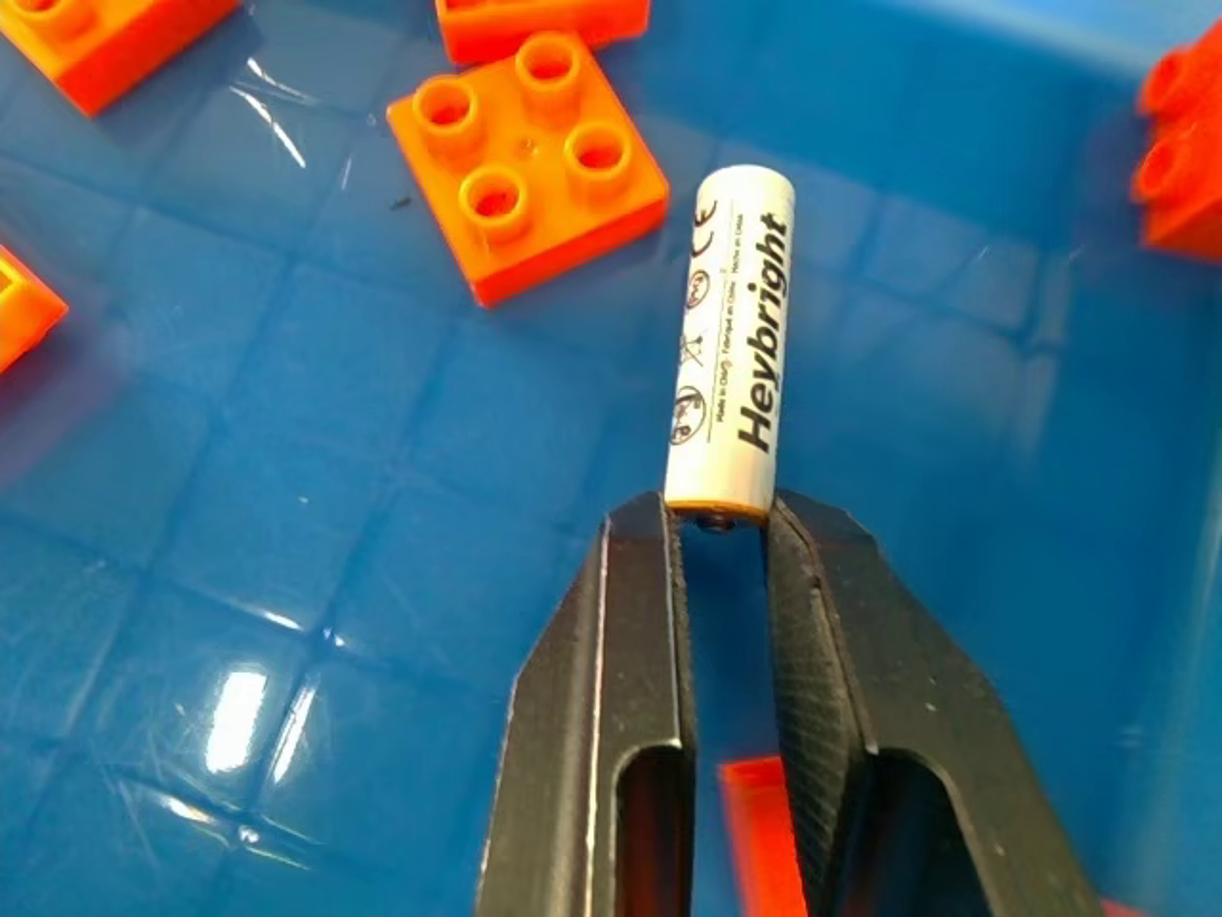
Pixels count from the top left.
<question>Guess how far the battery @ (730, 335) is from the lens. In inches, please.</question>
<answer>3.9</answer>
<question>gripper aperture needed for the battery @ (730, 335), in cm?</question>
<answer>1.4</answer>
